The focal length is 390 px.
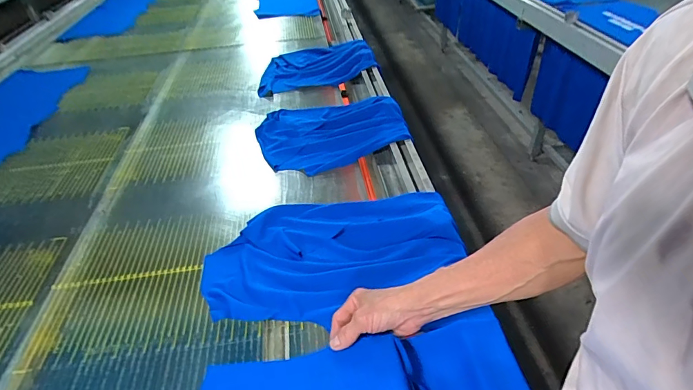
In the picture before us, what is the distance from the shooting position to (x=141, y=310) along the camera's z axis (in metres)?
0.59

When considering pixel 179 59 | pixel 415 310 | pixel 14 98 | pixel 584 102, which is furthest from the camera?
pixel 584 102

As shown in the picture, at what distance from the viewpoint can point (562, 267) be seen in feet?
1.40

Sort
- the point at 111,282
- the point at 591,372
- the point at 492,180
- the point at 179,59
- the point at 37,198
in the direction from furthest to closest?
the point at 492,180, the point at 179,59, the point at 37,198, the point at 111,282, the point at 591,372

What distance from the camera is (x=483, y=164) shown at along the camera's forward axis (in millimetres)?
2102

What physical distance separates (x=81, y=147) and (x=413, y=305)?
88.7 cm

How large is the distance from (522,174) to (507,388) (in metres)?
1.69

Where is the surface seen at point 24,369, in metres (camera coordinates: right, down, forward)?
(-0.440, 0.238, 0.534)

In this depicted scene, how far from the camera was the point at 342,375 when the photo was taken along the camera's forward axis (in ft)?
1.58

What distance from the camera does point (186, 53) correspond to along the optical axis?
1363 millimetres

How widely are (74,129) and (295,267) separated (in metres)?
0.85

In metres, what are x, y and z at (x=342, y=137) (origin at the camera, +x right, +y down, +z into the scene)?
(-0.010, -0.134, 0.908)

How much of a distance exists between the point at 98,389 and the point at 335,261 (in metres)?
0.36

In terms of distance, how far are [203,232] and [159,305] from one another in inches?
6.58

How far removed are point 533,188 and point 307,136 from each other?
53.00 inches

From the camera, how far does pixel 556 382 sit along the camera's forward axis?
4.001 ft

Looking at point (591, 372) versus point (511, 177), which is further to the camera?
point (511, 177)

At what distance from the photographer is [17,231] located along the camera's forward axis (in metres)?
0.75

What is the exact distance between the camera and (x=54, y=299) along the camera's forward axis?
614 mm

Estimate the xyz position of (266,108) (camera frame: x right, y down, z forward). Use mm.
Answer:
(-219, -238, 1074)

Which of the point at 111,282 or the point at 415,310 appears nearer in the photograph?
the point at 415,310

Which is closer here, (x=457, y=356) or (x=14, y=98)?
(x=457, y=356)

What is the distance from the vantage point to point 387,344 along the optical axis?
1.606 ft
